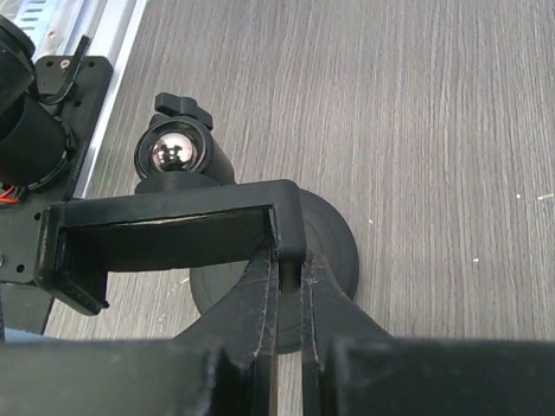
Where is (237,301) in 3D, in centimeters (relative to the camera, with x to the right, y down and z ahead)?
(-0.8, 2.0, 10.0)

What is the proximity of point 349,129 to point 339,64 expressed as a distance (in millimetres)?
62

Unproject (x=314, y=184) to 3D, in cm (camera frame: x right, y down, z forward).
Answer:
(2.7, -1.7, 33.5)

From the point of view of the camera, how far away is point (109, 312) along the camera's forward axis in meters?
0.32

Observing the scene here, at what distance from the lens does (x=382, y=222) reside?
1.036 ft

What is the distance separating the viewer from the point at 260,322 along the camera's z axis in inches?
3.47

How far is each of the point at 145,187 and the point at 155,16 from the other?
13.33 inches

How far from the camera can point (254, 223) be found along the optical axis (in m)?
0.13

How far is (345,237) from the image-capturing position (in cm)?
30.6

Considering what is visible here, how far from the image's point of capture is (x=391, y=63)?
36.5cm

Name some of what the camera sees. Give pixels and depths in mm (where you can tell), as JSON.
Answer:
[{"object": "base disc", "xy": [331, 260]}, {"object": "shiny ball joint", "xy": [173, 152], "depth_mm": 153}]

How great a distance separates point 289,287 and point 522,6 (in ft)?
1.18

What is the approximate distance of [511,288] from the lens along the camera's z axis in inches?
11.23

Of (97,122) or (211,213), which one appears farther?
(97,122)

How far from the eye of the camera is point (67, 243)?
12.8 centimetres

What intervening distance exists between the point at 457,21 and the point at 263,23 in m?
0.16

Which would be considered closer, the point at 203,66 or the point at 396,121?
the point at 396,121

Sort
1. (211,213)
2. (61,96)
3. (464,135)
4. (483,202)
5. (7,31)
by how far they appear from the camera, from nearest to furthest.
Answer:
(211,213) → (7,31) → (483,202) → (464,135) → (61,96)
